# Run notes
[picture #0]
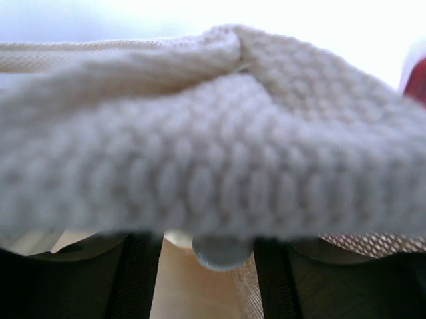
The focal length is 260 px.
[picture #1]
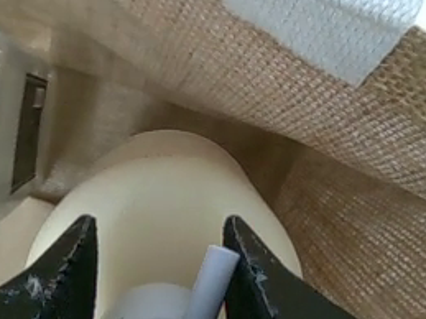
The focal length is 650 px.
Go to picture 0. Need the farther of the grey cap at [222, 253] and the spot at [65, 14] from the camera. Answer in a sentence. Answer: The spot at [65, 14] is farther.
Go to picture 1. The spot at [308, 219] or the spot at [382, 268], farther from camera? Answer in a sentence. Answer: The farther one is the spot at [308, 219].
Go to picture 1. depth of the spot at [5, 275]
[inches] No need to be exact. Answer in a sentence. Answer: It's about 12 inches away.
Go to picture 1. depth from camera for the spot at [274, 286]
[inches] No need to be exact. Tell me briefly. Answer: About 4 inches from the camera.
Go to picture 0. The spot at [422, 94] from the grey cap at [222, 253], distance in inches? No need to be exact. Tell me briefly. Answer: ~14 inches
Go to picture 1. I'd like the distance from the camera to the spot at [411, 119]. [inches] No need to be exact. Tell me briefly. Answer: Close to 6 inches.
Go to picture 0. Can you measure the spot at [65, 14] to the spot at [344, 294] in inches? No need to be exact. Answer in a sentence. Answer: The distance is about 11 inches.
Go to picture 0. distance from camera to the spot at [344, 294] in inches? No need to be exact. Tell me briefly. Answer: Estimated at 2 inches.
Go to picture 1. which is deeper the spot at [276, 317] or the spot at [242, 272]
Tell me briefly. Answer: Farther: the spot at [242, 272]
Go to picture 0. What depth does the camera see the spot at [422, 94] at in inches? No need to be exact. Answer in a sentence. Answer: I'd say 12 inches.
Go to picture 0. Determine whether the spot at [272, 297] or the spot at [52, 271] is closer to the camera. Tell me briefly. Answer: The spot at [52, 271], I think.
